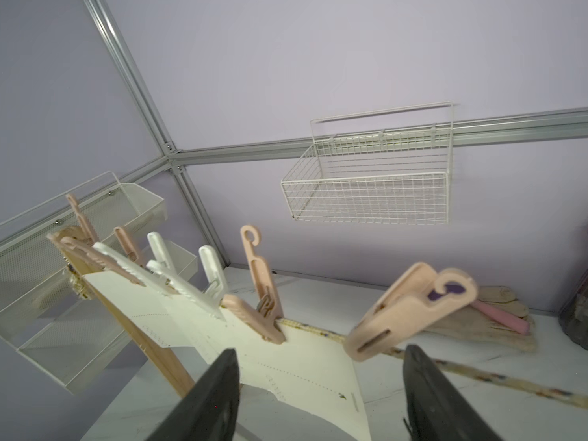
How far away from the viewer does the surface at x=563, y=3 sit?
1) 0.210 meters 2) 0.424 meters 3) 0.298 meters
3) 0.298 meters
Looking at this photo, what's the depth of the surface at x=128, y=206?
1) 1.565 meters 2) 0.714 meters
2) 0.714 meters
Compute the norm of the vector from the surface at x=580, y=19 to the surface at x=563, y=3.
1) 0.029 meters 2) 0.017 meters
1) 0.029 meters
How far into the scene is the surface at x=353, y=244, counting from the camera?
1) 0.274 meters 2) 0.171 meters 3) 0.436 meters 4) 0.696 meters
4) 0.696 meters
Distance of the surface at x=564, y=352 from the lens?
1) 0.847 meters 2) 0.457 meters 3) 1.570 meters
2) 0.457 meters
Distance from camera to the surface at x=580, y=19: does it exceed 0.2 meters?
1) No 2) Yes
2) Yes
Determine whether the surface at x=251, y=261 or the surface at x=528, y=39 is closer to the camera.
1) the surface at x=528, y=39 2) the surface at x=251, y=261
2) the surface at x=251, y=261
